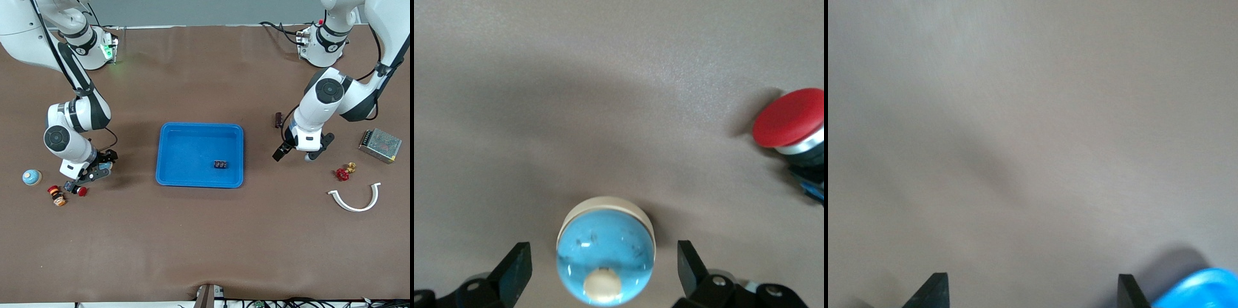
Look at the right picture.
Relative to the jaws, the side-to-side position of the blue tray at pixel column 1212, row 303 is 17.7 cm right.
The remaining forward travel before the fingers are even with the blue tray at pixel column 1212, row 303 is 12.4 cm.
